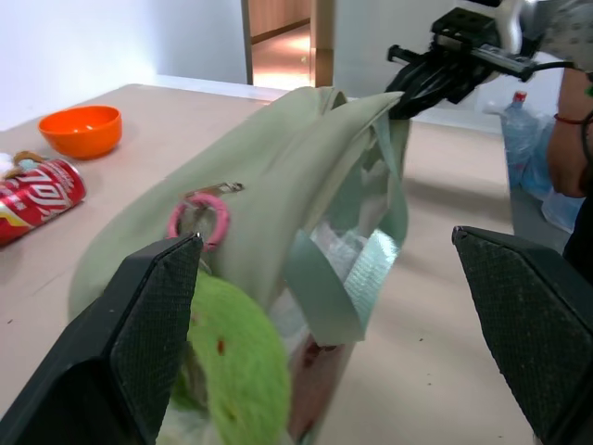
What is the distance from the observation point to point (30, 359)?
26.1 centimetres

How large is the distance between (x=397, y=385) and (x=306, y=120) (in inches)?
7.28

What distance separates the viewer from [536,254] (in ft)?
0.238

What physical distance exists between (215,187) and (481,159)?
0.466m

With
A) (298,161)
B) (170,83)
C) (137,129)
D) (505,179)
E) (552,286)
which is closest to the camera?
(552,286)

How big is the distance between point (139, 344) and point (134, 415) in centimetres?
1.2

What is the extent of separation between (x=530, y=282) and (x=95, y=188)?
0.486 meters

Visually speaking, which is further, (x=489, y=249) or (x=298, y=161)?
(x=298, y=161)

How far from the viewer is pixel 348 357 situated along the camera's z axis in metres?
0.258

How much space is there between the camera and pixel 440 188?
449 millimetres

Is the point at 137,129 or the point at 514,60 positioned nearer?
the point at 514,60

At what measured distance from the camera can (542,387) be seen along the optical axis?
6.7 centimetres

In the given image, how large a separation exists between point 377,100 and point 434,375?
187 millimetres

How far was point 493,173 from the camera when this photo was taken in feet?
1.598

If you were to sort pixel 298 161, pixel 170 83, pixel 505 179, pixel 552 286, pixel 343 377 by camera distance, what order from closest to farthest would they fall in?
1. pixel 552 286
2. pixel 298 161
3. pixel 343 377
4. pixel 505 179
5. pixel 170 83

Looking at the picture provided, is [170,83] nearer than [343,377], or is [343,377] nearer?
[343,377]

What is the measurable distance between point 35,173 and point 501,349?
440 mm

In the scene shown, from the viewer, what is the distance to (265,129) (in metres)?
0.218

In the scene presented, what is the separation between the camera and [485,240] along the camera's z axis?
3.39 inches

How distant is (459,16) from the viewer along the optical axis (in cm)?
28.1

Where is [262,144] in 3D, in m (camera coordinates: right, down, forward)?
(-0.019, -0.045, 0.209)

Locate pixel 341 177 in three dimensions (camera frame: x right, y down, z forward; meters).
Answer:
(0.023, -0.023, 0.191)

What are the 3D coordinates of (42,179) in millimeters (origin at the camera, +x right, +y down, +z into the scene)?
(-263, -45, 375)
